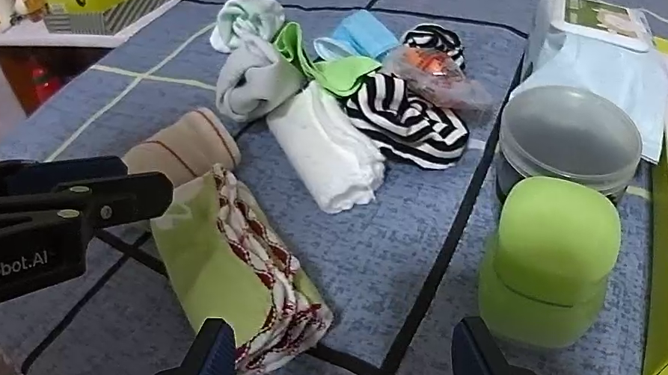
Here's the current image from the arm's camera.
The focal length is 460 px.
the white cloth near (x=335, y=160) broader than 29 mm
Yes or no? yes
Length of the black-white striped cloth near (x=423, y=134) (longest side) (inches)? around 3 in
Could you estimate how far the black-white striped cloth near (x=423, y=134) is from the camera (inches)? around 10 in
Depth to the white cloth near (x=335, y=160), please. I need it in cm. around 25 cm
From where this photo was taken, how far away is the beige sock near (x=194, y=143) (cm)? around 26 cm
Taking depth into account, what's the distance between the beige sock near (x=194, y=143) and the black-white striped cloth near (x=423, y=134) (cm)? around 13 cm
